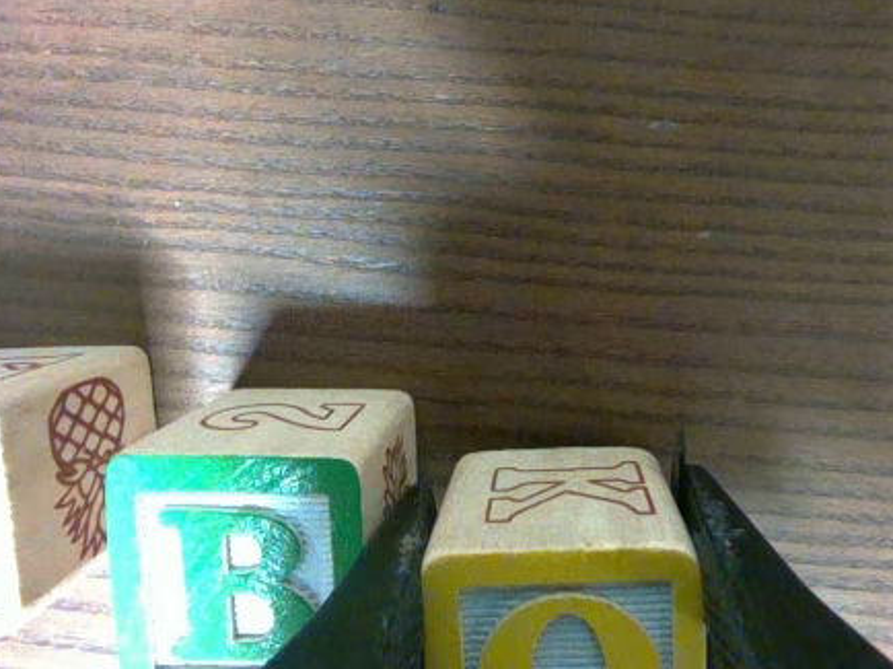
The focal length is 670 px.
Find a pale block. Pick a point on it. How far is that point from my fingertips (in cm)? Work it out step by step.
Where the fingertips would meet: pixel (539, 540), depth ≈ 9.5 cm
Pale block: pixel (256, 490), depth ≈ 7.5 cm
Forward = object depth - fingertip depth = 7.5 - 9.5 = -2.0 cm
Right of the fingertips ≈ -3.2 cm
Down from the fingertips ≈ -1.3 cm
Total distance = √(forward² + right² + down²) = √((-2.0)² + (-3.2)² + (-1.3)²) = 4.0 cm
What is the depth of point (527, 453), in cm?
9.7
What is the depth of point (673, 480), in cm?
10.5
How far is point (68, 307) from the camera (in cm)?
10.4
